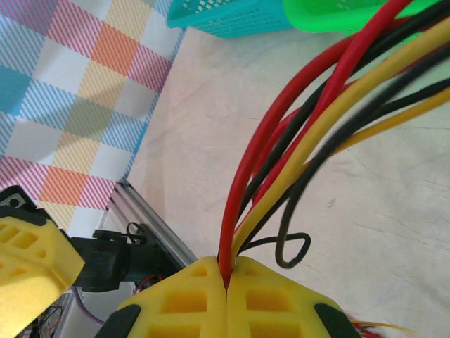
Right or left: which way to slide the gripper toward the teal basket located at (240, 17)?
right
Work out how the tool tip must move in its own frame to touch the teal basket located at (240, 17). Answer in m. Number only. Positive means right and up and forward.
[0.022, 0.093, 0.368]
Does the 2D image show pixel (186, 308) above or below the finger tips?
below
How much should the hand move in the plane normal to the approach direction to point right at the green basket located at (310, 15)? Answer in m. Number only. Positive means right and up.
[0.079, 0.088]
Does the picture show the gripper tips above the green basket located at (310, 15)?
no
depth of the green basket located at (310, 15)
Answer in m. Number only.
0.252
